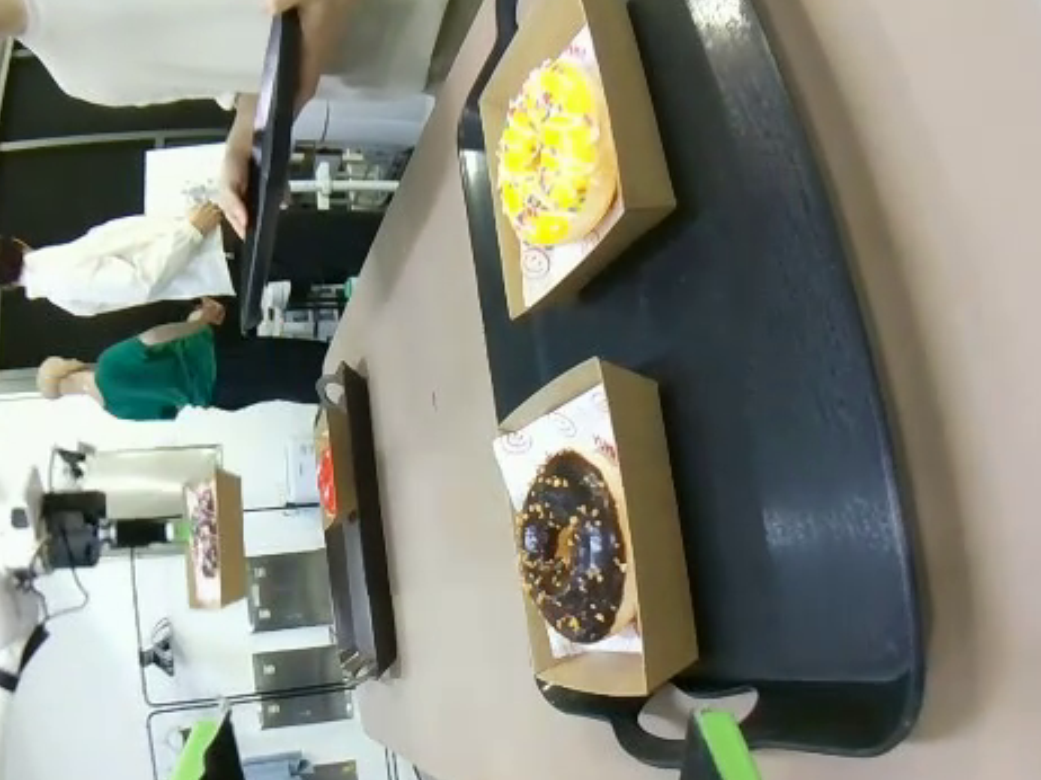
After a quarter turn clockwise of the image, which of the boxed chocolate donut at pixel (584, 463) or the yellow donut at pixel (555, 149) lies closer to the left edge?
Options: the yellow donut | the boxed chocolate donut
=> the boxed chocolate donut
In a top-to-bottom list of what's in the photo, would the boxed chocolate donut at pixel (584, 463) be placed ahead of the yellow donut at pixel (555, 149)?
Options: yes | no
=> no
